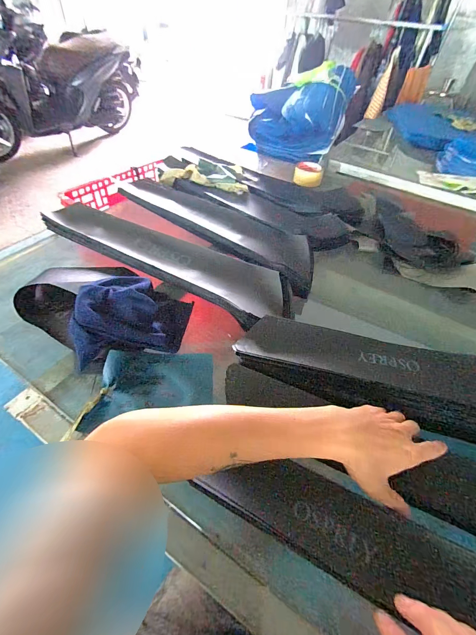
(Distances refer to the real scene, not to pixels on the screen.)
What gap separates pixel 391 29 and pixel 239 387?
7.875 feet

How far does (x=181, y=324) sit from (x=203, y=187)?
490mm

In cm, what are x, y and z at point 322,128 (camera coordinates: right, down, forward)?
(30.0, -67.4, 105.9)

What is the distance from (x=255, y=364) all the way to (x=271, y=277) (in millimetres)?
196

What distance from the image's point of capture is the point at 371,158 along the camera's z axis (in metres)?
2.323

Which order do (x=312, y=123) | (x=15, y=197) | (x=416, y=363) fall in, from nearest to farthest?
(x=416, y=363)
(x=312, y=123)
(x=15, y=197)

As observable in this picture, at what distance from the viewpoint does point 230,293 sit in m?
0.571

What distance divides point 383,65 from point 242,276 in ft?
7.039

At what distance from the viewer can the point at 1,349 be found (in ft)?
1.663

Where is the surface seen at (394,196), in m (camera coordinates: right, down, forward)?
(0.493, -0.379, 0.933)

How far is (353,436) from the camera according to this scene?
0.319 m

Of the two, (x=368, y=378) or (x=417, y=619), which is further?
(x=368, y=378)

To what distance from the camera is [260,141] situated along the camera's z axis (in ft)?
3.831

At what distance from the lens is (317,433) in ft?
1.057

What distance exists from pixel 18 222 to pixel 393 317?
228.3 centimetres

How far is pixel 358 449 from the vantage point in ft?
1.042

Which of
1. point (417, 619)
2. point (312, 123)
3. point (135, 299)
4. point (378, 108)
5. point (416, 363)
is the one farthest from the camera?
point (378, 108)

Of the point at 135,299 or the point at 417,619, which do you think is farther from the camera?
the point at 135,299

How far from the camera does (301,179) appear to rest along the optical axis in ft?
3.226

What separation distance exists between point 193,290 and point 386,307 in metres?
0.404

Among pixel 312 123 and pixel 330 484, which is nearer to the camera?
pixel 330 484

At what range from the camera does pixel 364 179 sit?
1039 mm

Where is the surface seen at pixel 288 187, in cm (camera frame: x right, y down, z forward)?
(14.7, -37.9, 86.8)
